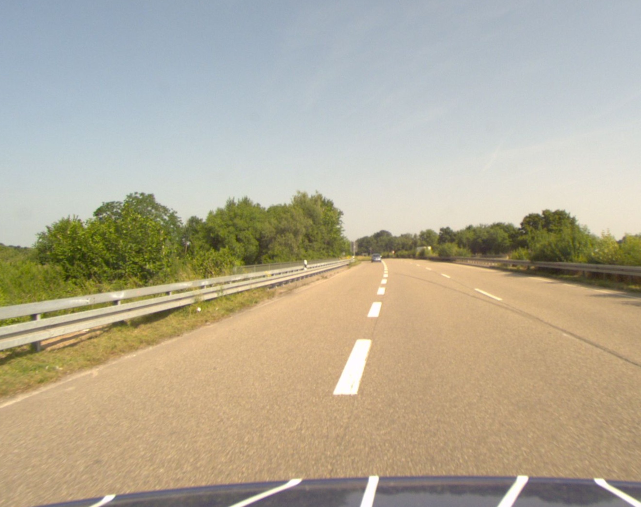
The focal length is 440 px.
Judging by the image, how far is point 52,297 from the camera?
521 inches

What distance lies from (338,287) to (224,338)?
507 inches

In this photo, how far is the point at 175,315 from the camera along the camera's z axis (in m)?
11.4

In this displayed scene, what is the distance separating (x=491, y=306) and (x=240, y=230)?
52.6 metres

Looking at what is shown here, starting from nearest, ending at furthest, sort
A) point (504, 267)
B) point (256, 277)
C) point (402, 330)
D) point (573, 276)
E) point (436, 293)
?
1. point (402, 330)
2. point (436, 293)
3. point (256, 277)
4. point (573, 276)
5. point (504, 267)

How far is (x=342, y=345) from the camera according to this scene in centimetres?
807

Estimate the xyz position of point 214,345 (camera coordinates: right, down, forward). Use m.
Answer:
(-2.00, 1.78, 8.89)

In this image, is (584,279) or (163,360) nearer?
(163,360)

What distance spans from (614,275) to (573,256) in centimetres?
538

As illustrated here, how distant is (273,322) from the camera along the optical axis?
37.5 feet

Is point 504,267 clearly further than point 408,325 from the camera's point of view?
Yes

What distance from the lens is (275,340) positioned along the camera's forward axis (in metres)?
8.99

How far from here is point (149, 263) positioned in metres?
16.1

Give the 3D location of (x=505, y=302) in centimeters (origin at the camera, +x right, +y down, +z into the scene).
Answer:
(573, 151, 1292)

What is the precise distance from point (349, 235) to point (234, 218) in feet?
53.7

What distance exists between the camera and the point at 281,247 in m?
54.5

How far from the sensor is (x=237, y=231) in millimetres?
61938

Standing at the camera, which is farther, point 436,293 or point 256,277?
point 256,277

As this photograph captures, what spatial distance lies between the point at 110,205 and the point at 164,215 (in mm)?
9228

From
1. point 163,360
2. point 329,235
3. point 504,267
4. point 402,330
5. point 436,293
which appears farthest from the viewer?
point 329,235

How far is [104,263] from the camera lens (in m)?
14.5

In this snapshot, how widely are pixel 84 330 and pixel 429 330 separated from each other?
641 cm

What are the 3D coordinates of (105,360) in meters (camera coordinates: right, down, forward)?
(-3.41, 1.73, 7.63)
